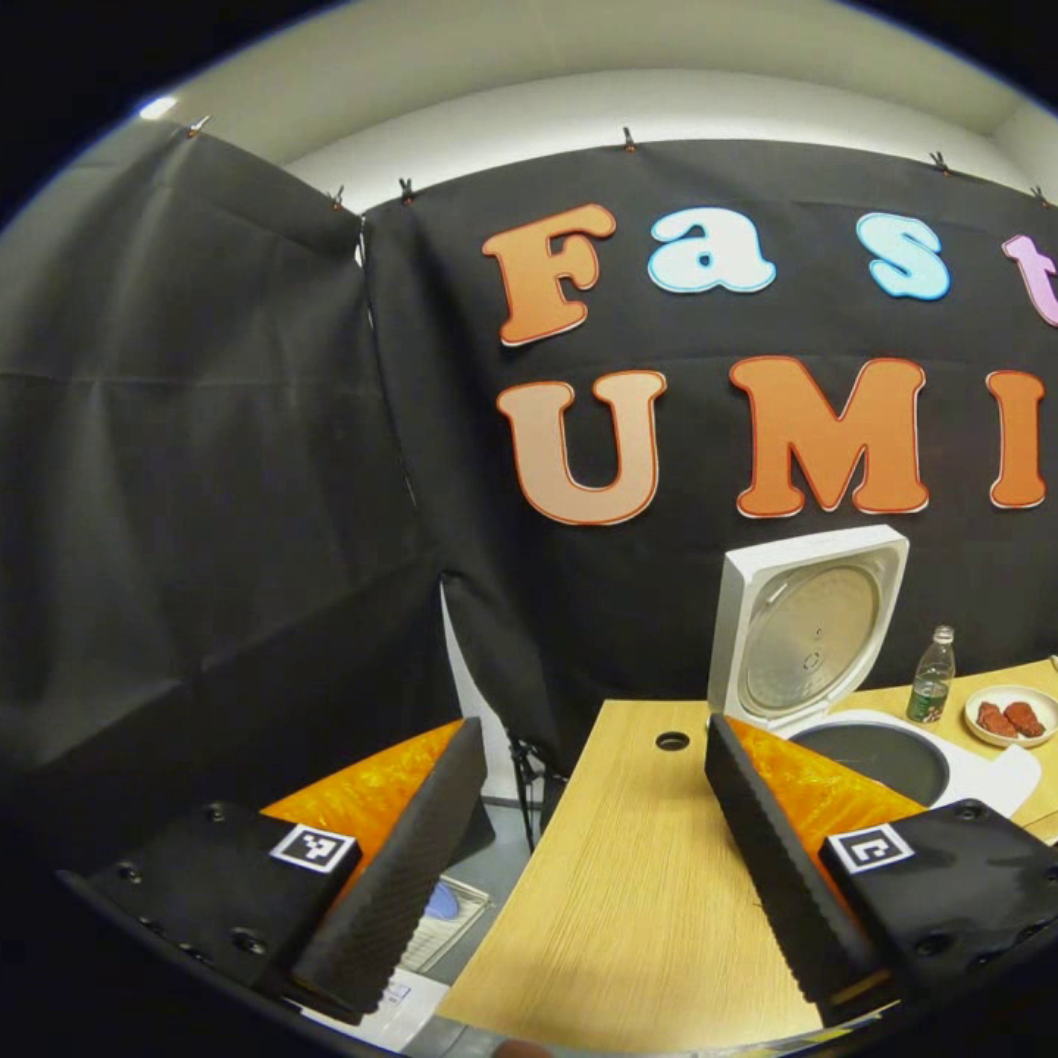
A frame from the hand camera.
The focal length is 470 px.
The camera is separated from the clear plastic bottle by 0.522 m.
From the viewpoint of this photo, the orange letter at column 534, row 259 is 0.785 m away.
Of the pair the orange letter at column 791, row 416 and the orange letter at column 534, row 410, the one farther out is the orange letter at column 534, row 410.
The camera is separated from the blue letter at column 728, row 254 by 0.694 m.
